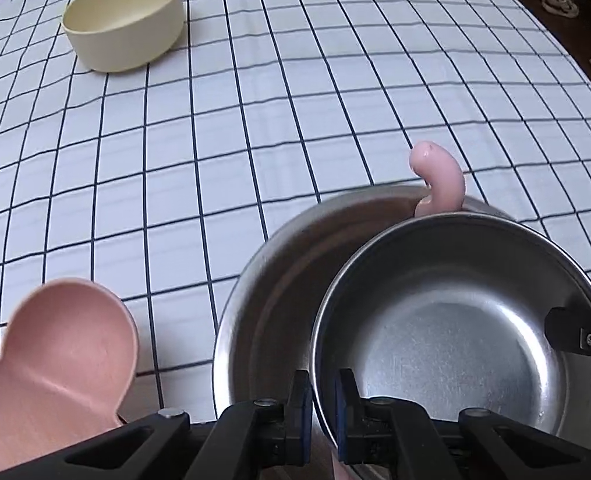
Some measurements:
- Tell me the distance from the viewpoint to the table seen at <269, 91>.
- 33.2 centimetres
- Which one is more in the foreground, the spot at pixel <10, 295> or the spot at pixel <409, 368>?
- the spot at pixel <409, 368>
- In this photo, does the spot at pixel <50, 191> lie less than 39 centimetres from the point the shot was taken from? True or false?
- true
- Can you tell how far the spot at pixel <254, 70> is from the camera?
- 34.5 centimetres
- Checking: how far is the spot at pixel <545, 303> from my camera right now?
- 16.3 centimetres
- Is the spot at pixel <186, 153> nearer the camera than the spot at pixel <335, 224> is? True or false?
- false
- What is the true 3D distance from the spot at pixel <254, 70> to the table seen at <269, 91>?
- 3.1 centimetres
